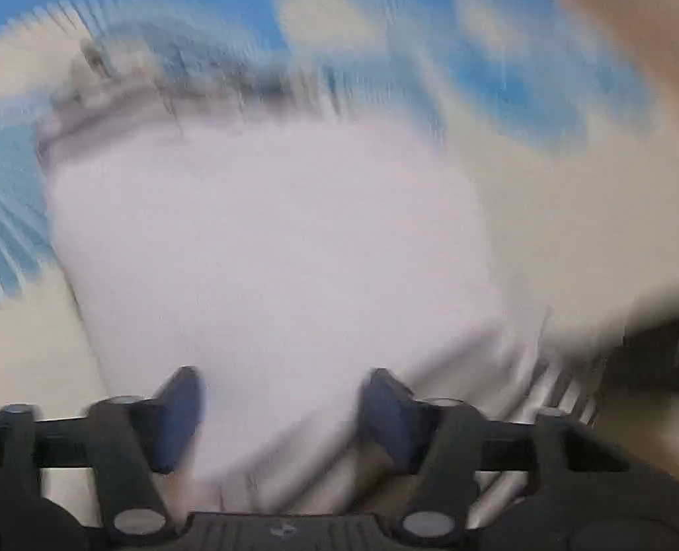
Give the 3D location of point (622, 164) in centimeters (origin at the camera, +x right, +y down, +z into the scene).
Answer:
(34.1, -12.8, 50.8)

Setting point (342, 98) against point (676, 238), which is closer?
point (342, 98)

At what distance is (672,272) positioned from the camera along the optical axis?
42.6 cm

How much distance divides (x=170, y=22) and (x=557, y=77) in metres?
0.49

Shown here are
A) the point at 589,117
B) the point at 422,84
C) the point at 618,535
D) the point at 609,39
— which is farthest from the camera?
the point at 609,39

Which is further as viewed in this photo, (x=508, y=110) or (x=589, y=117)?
(x=589, y=117)

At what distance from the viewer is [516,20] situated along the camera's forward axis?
2.138 feet

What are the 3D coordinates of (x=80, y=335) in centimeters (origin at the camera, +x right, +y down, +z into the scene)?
(-12.4, 3.0, 21.3)

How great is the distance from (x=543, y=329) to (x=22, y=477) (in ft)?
1.02

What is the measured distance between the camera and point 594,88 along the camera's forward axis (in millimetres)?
615

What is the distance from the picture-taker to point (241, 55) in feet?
1.25

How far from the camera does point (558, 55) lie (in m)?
0.63

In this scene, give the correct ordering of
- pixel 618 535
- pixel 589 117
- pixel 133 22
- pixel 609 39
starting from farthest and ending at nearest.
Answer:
pixel 609 39 → pixel 589 117 → pixel 133 22 → pixel 618 535

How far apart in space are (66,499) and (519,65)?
628 mm

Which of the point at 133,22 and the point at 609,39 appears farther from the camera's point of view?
the point at 609,39

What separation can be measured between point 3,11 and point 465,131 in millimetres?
448

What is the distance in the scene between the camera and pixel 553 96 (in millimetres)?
536

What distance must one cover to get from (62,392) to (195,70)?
0.889ft

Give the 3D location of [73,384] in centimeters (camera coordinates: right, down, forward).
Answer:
(-12.1, 5.2, 20.0)

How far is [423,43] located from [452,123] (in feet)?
0.46

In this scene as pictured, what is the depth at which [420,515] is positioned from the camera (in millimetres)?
64

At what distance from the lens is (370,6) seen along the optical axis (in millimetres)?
509

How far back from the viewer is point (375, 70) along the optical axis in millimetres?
431
